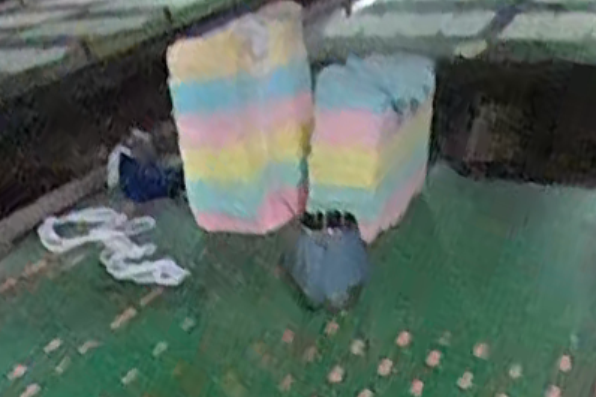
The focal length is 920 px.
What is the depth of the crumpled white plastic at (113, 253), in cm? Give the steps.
Endpoints: (39, 239), (190, 273)
Real size ≈ 26.6 cm
Size in the image = √((190 − 39)² + (273 − 239)²) = 155 px
Depth = focal length × real size ÷ size in the image = 920 × 26.6 ÷ 155 = 157.9 cm
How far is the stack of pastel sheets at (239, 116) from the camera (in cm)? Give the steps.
Endpoints: (233, 20), (264, 234)
Real size ≈ 35.9 cm
Size in the image = √((264 − 233)² + (234 − 20)²) = 216 px
Depth = focal length × real size ÷ size in the image = 920 × 35.9 ÷ 216 = 152.9 cm
